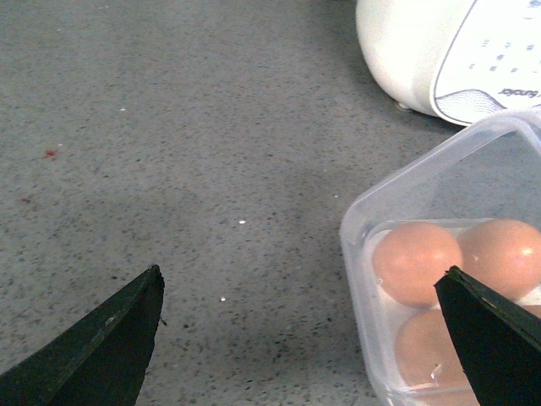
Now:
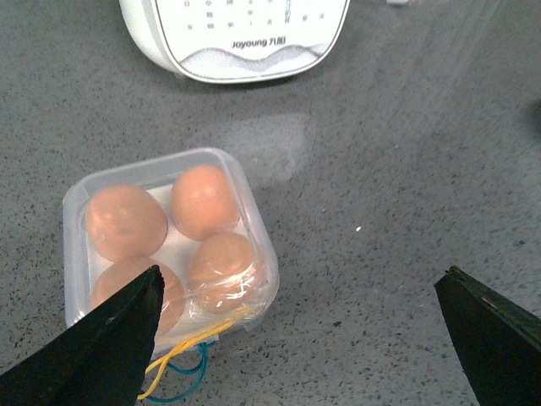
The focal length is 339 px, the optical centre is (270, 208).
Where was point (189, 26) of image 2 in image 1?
[471, 65]
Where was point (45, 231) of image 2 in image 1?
[289, 243]
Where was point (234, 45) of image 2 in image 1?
[502, 91]
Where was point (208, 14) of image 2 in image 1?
[498, 57]
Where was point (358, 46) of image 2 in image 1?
out of view
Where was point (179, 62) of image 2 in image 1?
[436, 98]
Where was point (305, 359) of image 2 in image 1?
out of view
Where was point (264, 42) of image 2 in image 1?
[533, 93]
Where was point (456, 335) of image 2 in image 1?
on the gripper
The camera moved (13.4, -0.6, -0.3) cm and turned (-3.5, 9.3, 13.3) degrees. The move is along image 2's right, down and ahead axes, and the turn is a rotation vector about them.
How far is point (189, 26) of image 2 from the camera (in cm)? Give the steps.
Same point in image 1: (471, 65)
Lens distortion: small
Without the rotation = (471, 65) rotated by (3.5, -9.3, -13.3) degrees = (370, 16)
Parallax in x = 370 − 189 = 181 px
Pixels from centre = 370 − 270 = 100 px
Depth = (focal length × move right − pixels from centre × move ahead) ÷ parallax = (339 × 13.4 − 100 × (-0.3)) ÷ 181 = (4542.6 − (-30)) ÷ 181 = 4572.6 ÷ 181 = 25.3 cm
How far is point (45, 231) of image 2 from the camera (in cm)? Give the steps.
Same point in image 1: (289, 243)
Lens distortion: small
Without the rotation = (289, 243) rotated by (3.5, -9.3, -13.3) degrees = (239, 223)
Parallax in x = 239 − 45 = 194 px
Pixels from centre = 239 − 270 = -31 px
Depth = (focal length × move right − pixels from centre × move ahead) ÷ parallax = (339 × 13.4 − (-31) × (-0.3)) ÷ 194 = (4542.6 − 9.3) ÷ 194 = 4533.3 ÷ 194 = 23.4 cm
